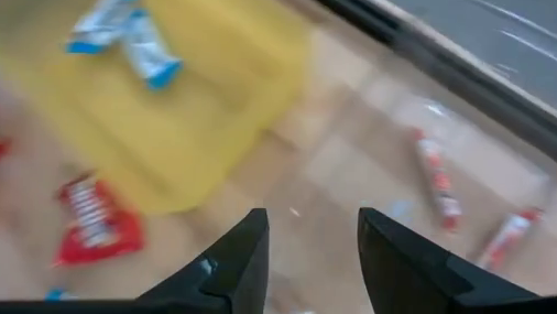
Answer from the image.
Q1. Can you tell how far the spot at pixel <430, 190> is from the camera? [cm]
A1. 28.4 centimetres

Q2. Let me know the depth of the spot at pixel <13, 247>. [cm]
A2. 32.0 centimetres

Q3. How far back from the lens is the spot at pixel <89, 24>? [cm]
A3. 35.8 centimetres

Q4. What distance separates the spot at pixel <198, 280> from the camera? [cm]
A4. 6.3 centimetres

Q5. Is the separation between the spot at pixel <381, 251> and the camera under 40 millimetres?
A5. no

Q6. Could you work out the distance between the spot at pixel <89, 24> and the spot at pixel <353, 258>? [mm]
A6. 332 millimetres

